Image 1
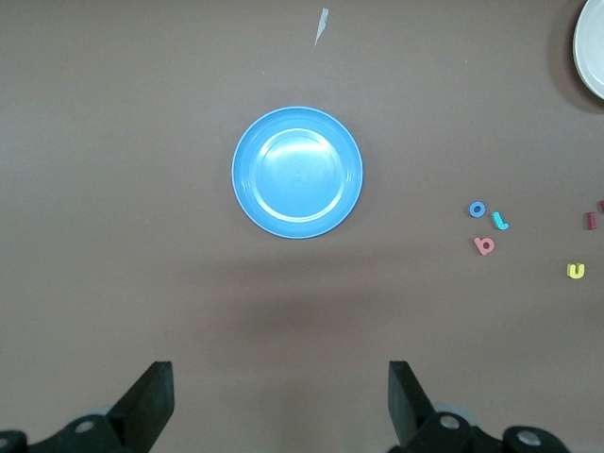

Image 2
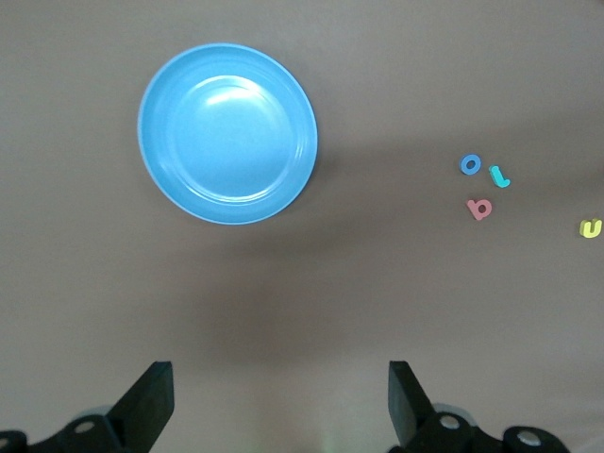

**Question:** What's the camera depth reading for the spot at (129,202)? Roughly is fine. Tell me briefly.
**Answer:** 45 centimetres, roughly.

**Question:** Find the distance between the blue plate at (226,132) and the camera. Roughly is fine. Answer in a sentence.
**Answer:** It's about 42 centimetres away.

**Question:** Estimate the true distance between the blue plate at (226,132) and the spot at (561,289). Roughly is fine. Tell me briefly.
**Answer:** 50 centimetres or so.

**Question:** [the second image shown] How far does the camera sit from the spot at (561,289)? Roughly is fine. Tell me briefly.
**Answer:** Maybe 52 centimetres.

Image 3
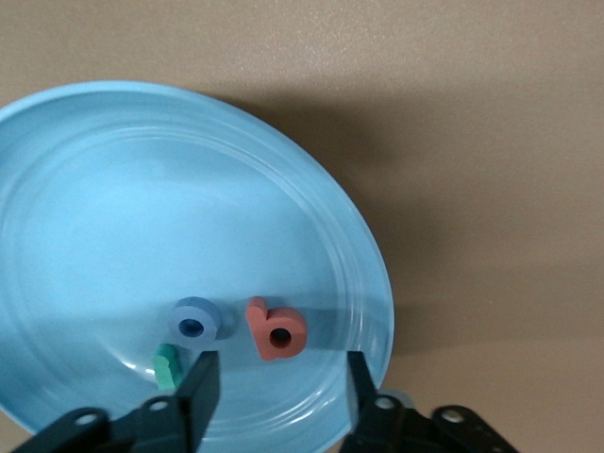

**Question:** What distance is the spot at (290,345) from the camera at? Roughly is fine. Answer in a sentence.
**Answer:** The spot at (290,345) sits about 17 centimetres away.

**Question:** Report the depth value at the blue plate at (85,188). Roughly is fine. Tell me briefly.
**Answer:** Depth: 16 centimetres.

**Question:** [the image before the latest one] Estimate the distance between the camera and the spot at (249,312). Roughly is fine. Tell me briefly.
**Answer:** 51 centimetres from the camera.

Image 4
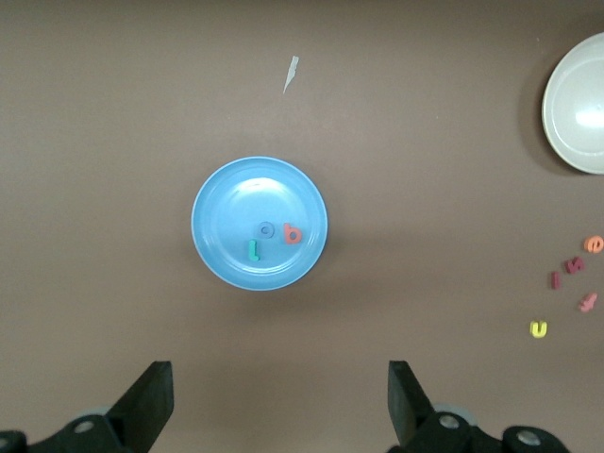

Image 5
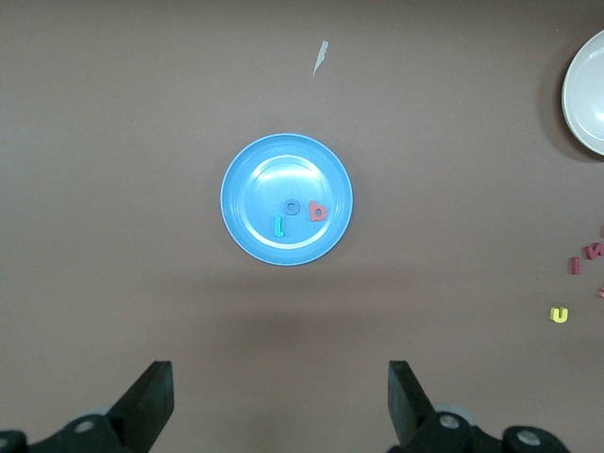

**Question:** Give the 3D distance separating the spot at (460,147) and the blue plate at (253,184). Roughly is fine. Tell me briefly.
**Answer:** Straight line: 33 centimetres.

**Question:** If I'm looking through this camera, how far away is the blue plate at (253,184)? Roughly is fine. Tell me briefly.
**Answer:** Estimated at 56 centimetres.

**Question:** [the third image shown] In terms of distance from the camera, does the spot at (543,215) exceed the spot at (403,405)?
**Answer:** yes

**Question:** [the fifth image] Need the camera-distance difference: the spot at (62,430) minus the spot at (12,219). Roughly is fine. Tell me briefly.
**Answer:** Looks like -46 centimetres.

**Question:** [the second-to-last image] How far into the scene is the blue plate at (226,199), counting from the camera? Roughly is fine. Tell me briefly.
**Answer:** Roughly 55 centimetres from the viewpoint.

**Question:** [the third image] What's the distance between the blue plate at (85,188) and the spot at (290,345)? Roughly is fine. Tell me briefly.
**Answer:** Straight line: 11 centimetres.

